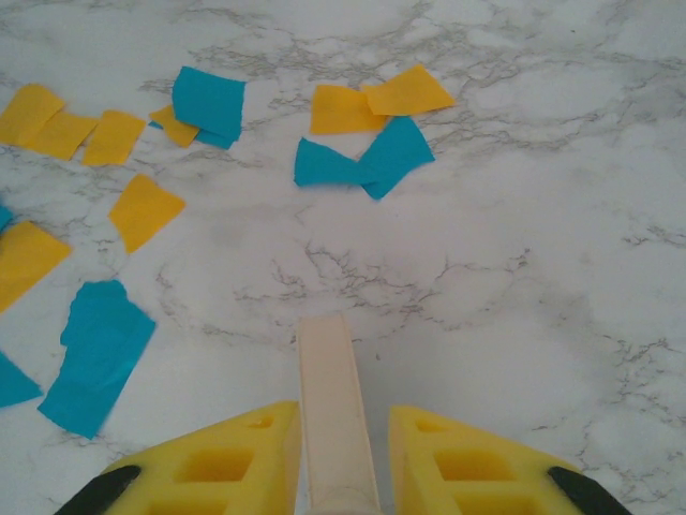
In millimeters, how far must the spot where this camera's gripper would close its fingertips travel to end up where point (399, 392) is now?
160

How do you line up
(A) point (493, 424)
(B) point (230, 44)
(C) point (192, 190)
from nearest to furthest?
(A) point (493, 424), (C) point (192, 190), (B) point (230, 44)

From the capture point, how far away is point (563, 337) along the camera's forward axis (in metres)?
0.25

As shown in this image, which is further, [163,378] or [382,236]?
[382,236]

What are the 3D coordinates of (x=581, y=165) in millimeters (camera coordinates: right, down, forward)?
(172, -69, 302)

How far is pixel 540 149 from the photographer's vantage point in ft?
1.01

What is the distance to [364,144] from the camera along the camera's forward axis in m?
0.32

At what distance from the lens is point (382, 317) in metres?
0.26

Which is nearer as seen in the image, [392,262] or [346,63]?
[392,262]

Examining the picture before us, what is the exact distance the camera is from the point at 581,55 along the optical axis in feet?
1.14

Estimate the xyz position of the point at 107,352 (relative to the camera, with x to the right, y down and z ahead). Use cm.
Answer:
(-14.7, 5.7, 26.3)

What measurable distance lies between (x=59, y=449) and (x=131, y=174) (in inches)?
7.54

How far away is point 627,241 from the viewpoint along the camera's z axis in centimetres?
27.6

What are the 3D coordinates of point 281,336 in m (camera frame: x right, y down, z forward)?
(-0.038, 0.047, 0.262)

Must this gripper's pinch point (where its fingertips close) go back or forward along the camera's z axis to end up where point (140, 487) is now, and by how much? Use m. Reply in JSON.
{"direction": "back", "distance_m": 0.035}

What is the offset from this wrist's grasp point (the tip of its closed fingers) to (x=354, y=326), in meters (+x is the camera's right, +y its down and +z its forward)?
(0.007, 0.005, 0.169)

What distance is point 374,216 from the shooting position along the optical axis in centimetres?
29.4

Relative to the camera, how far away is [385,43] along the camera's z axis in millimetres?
363

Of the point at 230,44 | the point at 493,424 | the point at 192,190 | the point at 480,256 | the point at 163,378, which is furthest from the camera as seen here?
the point at 230,44

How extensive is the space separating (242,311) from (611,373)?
0.735 ft

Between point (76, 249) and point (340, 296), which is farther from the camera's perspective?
point (76, 249)

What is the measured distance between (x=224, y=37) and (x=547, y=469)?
16.35 inches

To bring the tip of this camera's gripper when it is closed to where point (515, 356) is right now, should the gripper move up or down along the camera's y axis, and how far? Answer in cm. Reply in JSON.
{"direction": "down", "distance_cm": 2.1}

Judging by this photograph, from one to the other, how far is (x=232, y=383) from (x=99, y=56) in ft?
1.06

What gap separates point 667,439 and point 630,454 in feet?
0.07

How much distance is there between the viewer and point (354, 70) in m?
0.35

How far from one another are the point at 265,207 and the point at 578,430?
0.24 m
